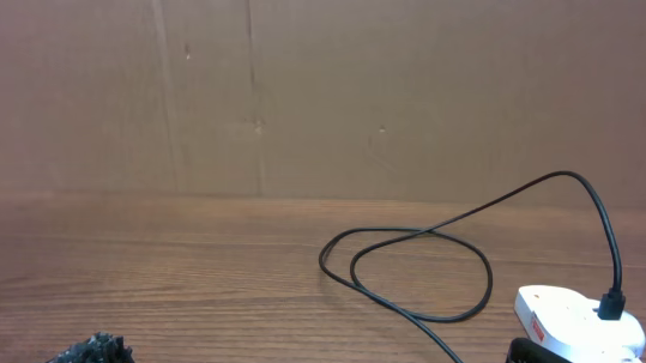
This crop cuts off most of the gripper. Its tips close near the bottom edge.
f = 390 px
Q: How much do the fingers need to go left or right to get in line with the black plug at pixel x=613, y=300?
A. 21.2 centimeters to the left B. 21.2 centimeters to the right
A: B
Q: Given the gripper's current pointing direction, how far ahead of the fingertips is the black plug at pixel x=613, y=300?
A. 15.7 centimeters B. 120.8 centimeters C. 31.0 centimeters D. 61.2 centimeters
A: A
